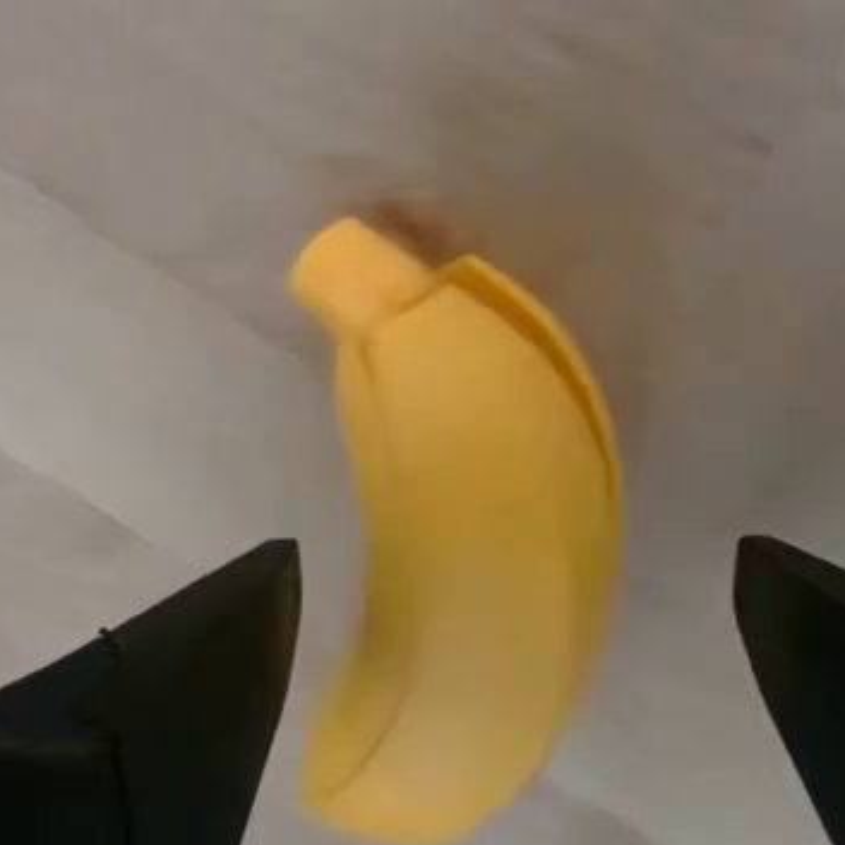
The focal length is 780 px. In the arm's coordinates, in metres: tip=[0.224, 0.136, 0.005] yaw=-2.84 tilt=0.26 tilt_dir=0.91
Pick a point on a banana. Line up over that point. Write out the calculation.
Banana: pixel (476, 428)
Where the gripper would land: (515, 566)
Gap right in the image ≈ -0.004 m
Gap up in the image ≈ 0.027 m
Image right, in the arm's axes = (cos(yaw), sin(yaw)) = (cos(-2.84), sin(-2.84)) = (-0.955, -0.297)
Image up, in the arm's axes = (-sin(yaw), cos(yaw)) = (0.297, -0.955)
Move = gap right * image right + gap up * image up = -0.004 * (-0.955, -0.297) + 0.027 * (0.297, -0.955) = (0.012, -0.025) m
New position = tip + move = (0.224, 0.136) + (0.012, -0.025) = (0.236, 0.111) m
Distance to move = sqrt(0.012^2 + (-0.025)^2) = 0.028 m
Lined up before moving (within 0.02 m)? 0.028 >= 0.02, so no
